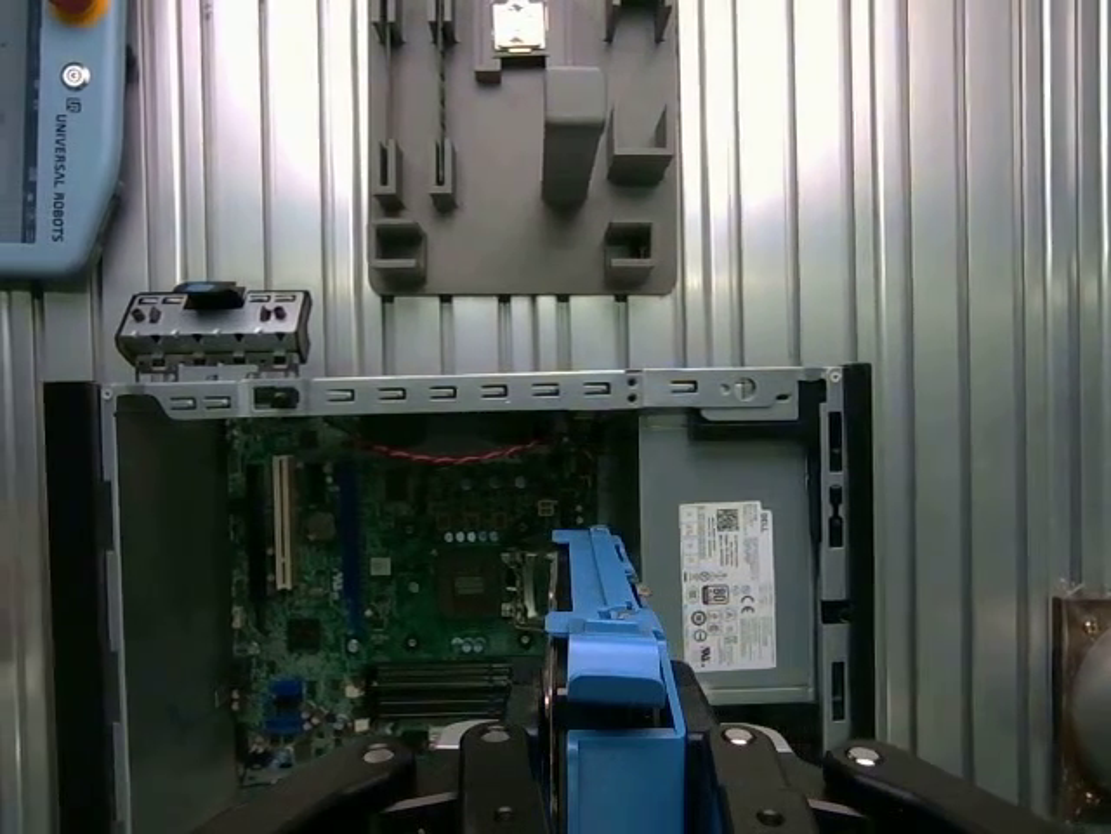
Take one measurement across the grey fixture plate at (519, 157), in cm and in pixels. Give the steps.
Actual span ≈ 19.9 cm
Edges: (370, 148), (677, 148)
Apparent span = 677 - 370 = 307 px
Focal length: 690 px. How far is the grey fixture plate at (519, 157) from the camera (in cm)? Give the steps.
Depth = focal length * actual span / apparent span = 690 * 19.9 / 307 = 44.7 cm
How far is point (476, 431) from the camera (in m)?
0.308
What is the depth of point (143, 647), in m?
0.321
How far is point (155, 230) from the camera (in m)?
0.460
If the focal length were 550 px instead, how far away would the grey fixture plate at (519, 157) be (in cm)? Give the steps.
Depth = focal length * actual span / apparent span = 550 * 19.9 / 307 = 35.7 cm
